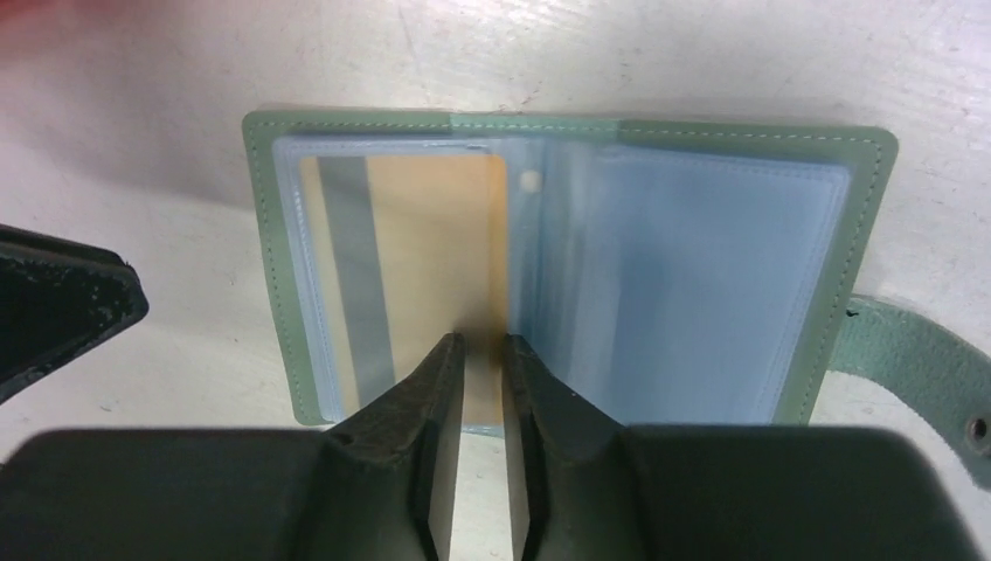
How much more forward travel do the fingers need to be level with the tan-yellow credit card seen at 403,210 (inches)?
1.1 inches.
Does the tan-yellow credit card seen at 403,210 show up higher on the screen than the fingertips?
Yes.
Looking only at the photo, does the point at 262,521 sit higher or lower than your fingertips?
Lower.
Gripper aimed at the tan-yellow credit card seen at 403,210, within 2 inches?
Yes.
